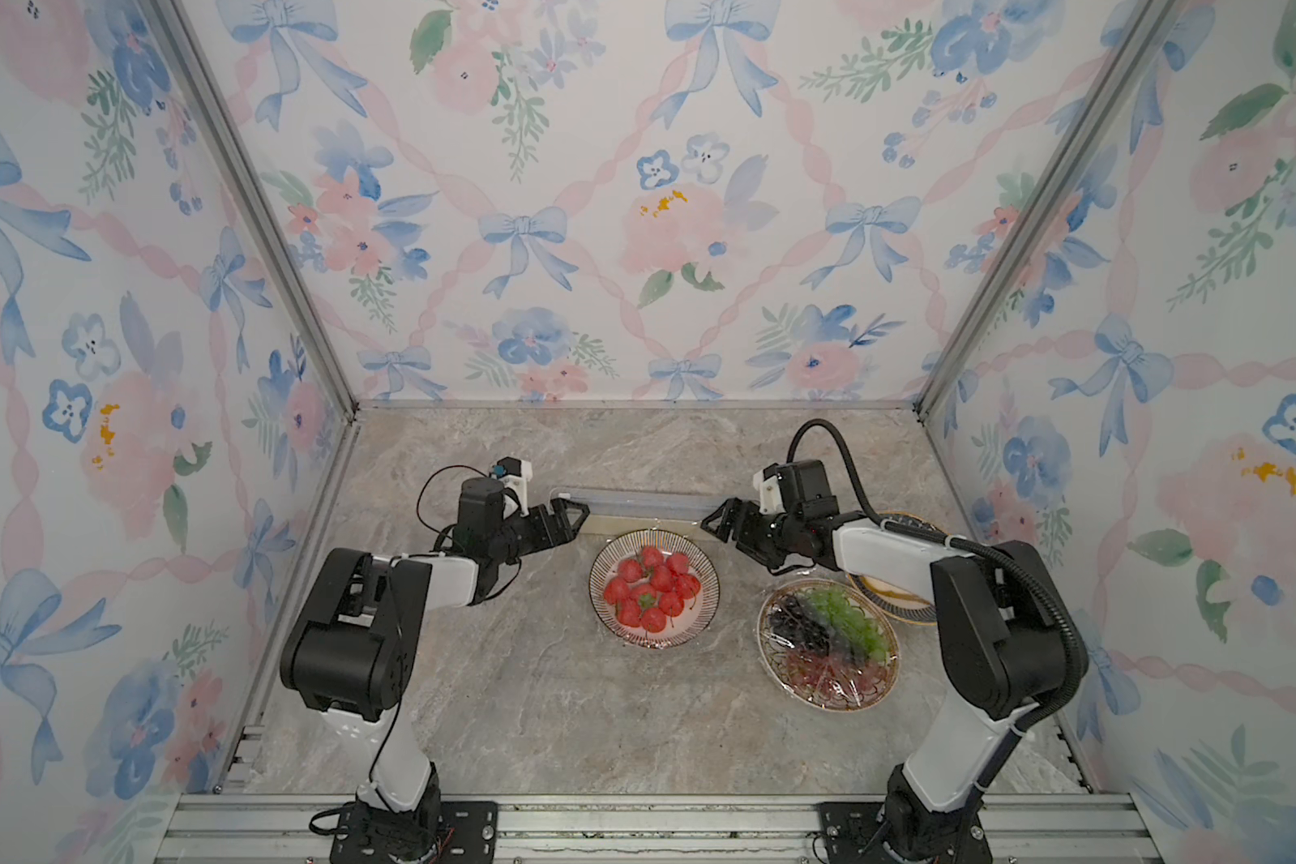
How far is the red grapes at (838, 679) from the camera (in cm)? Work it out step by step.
Endpoints: (783, 673), (892, 685)
Physical span ≈ 15.3 cm
Span in pixels = √((892 − 783)² + (685 − 673)²) = 110 px
Focal length ≈ 610 px
Depth = focal length × physical span ÷ span in pixels = 610 × 15.3 ÷ 110 = 84.8 cm
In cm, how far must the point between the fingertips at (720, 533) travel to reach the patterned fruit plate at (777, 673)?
23.1
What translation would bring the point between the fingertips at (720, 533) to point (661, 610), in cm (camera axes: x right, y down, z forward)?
-10.2, 10.9, -6.9
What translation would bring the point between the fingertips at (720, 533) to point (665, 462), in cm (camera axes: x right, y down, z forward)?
-7.3, -11.8, 16.0
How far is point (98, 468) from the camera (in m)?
0.636
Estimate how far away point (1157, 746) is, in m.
0.747
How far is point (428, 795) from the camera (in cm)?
67.6
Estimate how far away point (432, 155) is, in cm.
90.1
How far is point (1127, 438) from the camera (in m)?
0.794
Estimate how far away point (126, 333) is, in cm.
67.2
